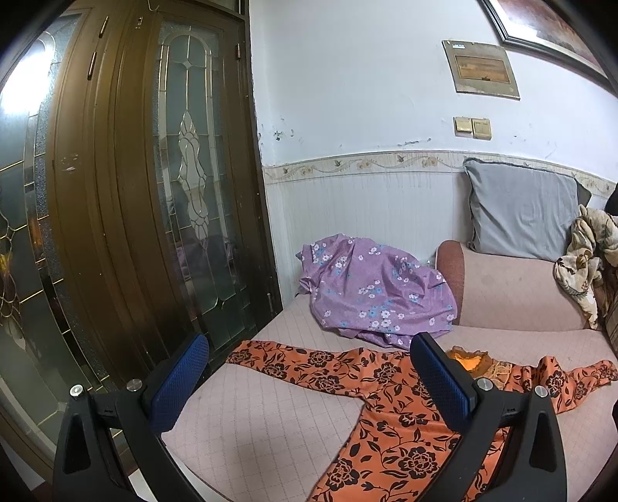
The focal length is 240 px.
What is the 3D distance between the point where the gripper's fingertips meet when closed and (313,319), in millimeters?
715

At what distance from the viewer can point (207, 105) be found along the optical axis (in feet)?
2.708

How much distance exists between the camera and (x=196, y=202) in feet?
2.886

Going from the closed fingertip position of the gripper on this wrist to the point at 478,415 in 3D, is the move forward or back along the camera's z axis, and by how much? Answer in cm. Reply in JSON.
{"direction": "back", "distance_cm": 8.3}

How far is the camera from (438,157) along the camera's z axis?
83.4 cm

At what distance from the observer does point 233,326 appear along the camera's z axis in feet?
3.658

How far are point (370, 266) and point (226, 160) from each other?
793mm

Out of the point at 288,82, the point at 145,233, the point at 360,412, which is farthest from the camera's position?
the point at 288,82

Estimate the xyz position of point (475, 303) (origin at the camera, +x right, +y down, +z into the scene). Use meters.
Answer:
(0.581, 0.133, 0.667)

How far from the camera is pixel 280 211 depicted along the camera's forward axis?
130.3 cm

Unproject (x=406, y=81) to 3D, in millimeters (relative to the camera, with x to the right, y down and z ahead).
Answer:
(446, -828, 763)

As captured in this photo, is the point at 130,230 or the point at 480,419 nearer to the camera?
the point at 480,419

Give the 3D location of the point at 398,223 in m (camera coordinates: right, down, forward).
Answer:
(0.419, -0.189, 1.027)

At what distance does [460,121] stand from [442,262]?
629 millimetres

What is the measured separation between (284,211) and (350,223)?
39.2 centimetres

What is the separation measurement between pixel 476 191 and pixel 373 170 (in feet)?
1.560

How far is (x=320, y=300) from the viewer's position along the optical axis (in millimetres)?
812

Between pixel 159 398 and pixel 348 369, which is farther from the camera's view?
pixel 348 369

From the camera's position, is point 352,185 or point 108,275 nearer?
point 108,275

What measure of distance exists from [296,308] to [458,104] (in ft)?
3.708

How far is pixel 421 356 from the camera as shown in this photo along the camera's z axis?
0.094m

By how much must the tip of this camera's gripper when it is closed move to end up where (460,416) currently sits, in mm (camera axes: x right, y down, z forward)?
(52, 17, -75)

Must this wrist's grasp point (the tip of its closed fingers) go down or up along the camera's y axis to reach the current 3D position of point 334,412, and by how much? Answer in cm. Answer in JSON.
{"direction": "down", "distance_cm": 29.4}

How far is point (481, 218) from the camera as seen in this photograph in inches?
28.54

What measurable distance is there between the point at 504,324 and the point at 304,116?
1293 millimetres

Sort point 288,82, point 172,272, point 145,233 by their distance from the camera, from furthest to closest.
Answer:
point 288,82
point 172,272
point 145,233

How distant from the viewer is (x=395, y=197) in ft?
3.263
